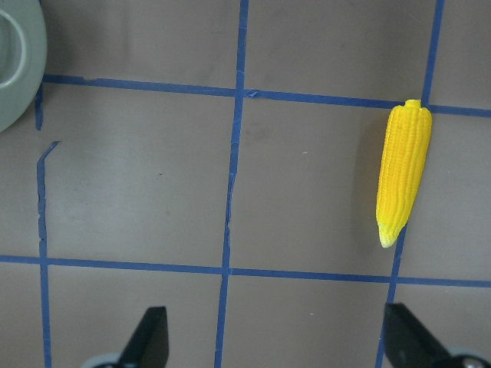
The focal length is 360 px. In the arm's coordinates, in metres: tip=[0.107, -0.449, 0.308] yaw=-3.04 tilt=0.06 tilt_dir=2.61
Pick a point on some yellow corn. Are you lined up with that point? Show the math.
Yellow corn: at (408, 133)
Going straight down, the gripper lands at: (247, 196)
Gap right in the image: about 0.189 m
Gap up in the image: about 0.077 m
Image right, in the arm's axes = (cos(yaw), sin(yaw)) = (cos(-3.04), sin(-3.04)) = (-0.995, -0.101)
Image up, in the arm's axes = (-sin(yaw), cos(yaw)) = (0.101, -0.995)
Move = gap right * image right + gap up * image up = 0.189 * (-0.995, -0.101) + 0.077 * (0.101, -0.995) = (-0.180, -0.096) m
Goal = tip + move = (0.107, -0.449) + (-0.180, -0.096) = (-0.073, -0.545) m
Distance to move = sqrt((-0.180)^2 + (-0.096)^2) = 0.204 m
Lined up (within 0.02 m)? 0.204 >= 0.02, so no
